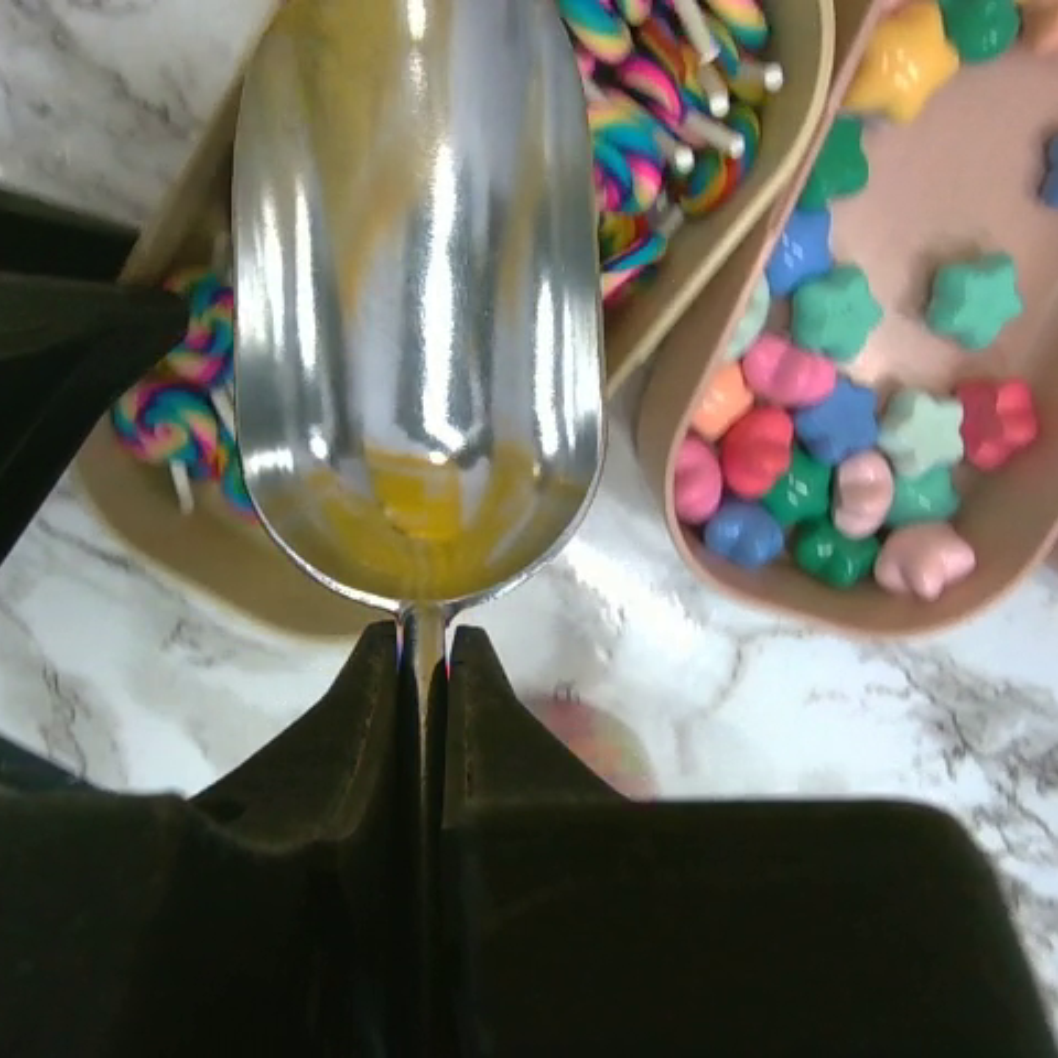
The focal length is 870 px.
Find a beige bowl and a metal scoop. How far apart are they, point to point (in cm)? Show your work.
Beige bowl: at (955, 177), depth ≈ 21.1 cm
Metal scoop: at (382, 325), depth ≈ 11.3 cm
Difference in the image plane ≈ 14.4 cm
Depth difference = 21.1 - 11.3 = 9.8 cm
Straight-line distance = √(difference in the image plane² + depth difference²) = √(14.4² + 9.8²) = 17.4 cm
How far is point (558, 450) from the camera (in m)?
0.135
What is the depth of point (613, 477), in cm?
24.8
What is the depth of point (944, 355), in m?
0.229
